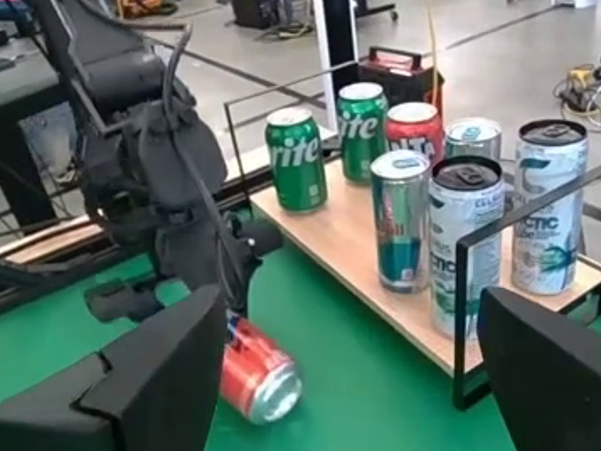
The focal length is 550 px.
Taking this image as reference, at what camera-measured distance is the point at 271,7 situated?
188.06 inches

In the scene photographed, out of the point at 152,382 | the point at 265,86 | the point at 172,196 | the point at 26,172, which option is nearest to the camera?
the point at 152,382

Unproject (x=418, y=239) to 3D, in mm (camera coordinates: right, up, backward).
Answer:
(111, -13, -513)

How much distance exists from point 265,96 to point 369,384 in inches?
129.01

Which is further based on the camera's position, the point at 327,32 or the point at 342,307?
the point at 327,32

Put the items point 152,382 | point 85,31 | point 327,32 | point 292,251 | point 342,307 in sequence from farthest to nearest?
1. point 327,32
2. point 292,251
3. point 342,307
4. point 85,31
5. point 152,382

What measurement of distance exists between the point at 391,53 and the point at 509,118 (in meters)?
0.750

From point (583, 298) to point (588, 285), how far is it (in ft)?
0.048

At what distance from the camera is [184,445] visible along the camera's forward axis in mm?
83

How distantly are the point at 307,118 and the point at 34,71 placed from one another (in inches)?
29.59

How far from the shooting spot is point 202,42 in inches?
194.02

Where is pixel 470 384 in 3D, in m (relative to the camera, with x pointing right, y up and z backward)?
(0.147, -0.137, -0.470)

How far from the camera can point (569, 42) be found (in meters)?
3.789

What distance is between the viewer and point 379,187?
1.627 feet

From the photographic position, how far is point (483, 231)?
0.395m

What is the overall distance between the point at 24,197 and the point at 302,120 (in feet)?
2.313

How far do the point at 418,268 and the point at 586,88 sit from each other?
3103mm

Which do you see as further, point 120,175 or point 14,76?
point 14,76

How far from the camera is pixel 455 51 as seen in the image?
395.5cm

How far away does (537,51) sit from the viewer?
3714 millimetres

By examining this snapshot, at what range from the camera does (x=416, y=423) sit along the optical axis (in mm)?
474

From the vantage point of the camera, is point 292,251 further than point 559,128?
Yes

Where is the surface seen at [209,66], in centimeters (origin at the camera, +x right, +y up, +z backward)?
(-72.1, 126.6, -430.8)
